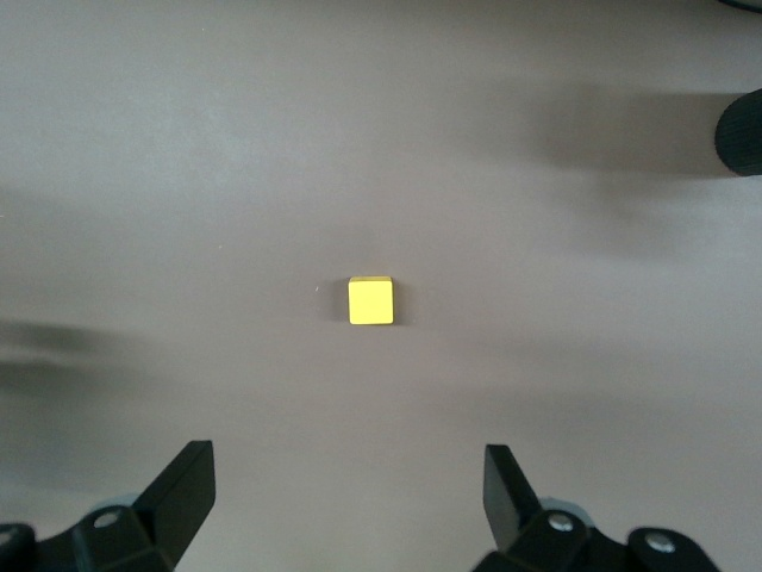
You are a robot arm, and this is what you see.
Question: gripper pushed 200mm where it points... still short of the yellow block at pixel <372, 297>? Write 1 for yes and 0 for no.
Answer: 1

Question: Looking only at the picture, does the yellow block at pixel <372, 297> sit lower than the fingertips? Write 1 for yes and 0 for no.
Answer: 0

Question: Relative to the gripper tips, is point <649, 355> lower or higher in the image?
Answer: higher

